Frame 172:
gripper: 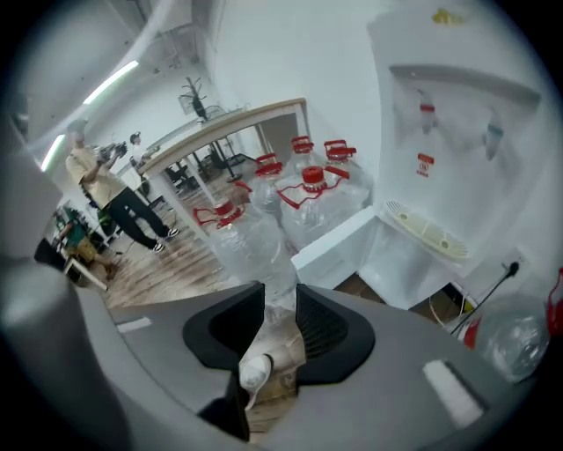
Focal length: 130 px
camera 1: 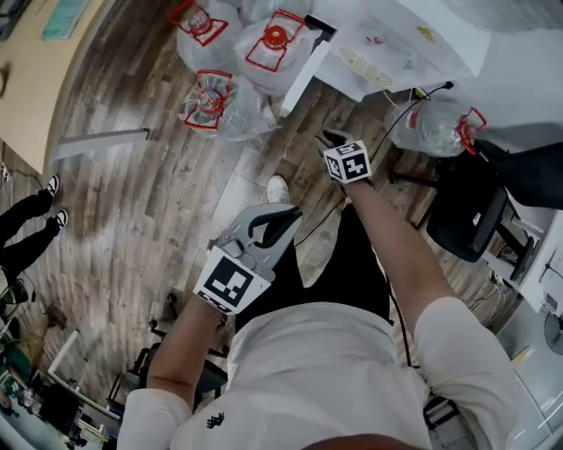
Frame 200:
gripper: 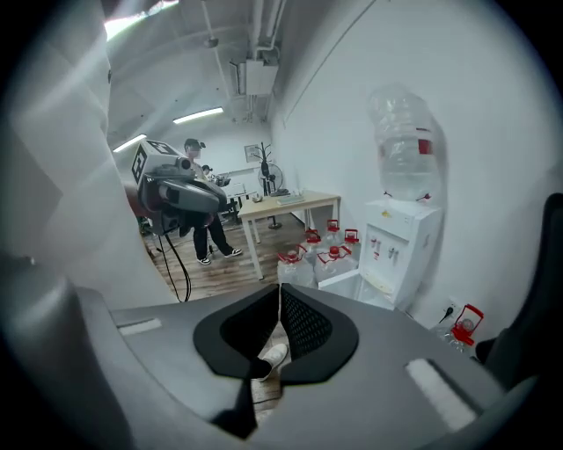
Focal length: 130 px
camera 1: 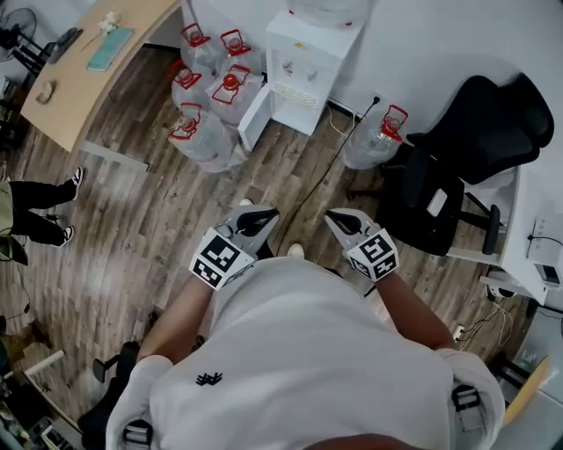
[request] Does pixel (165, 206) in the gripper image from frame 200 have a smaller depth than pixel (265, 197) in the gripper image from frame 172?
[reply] yep
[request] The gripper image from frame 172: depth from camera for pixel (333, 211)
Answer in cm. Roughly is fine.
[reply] about 36 cm
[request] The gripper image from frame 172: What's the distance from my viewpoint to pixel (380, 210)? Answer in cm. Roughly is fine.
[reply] about 30 cm
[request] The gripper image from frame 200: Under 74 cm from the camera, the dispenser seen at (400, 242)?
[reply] yep
